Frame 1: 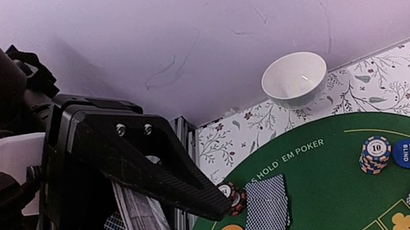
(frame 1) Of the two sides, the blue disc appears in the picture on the right.
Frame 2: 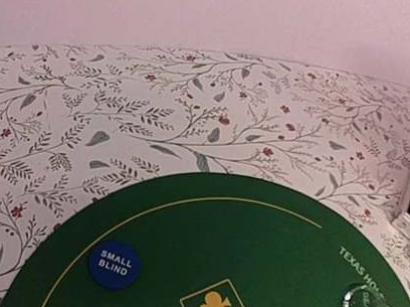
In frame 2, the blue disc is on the left.
